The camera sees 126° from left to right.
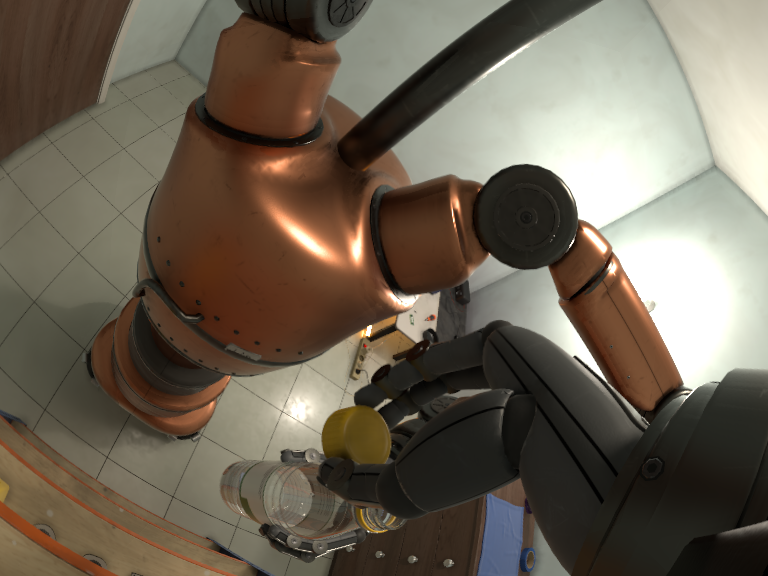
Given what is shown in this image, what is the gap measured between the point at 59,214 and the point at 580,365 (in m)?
1.815

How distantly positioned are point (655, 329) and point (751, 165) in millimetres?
1902

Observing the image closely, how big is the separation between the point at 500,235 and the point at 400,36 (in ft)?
6.074

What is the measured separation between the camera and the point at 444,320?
7.684 ft

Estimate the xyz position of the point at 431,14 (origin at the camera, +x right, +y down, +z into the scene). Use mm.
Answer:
(257, -1482, 1475)

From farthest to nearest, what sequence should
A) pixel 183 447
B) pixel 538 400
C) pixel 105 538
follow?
1. pixel 183 447
2. pixel 105 538
3. pixel 538 400

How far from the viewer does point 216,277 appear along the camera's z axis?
1.039ft

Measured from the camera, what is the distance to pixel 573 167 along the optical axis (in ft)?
6.190

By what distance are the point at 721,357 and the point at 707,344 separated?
104mm

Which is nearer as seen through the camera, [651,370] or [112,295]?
[651,370]

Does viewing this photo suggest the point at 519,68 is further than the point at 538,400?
Yes

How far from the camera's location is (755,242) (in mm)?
1069

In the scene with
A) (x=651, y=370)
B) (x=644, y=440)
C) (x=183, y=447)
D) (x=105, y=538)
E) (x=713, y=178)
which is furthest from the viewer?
(x=713, y=178)

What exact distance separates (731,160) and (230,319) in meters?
2.519

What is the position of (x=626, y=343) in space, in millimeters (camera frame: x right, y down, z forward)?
(267, 61, 316)

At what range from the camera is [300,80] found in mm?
277

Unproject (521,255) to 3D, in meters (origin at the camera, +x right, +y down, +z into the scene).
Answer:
(0.139, -0.033, 0.334)

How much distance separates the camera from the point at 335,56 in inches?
11.97

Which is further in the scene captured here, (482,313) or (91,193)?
(482,313)

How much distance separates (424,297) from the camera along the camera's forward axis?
89.63 inches

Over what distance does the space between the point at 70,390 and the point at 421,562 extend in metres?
1.471

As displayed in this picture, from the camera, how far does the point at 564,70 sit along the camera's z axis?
150.3cm

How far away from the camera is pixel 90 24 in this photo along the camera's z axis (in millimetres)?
806
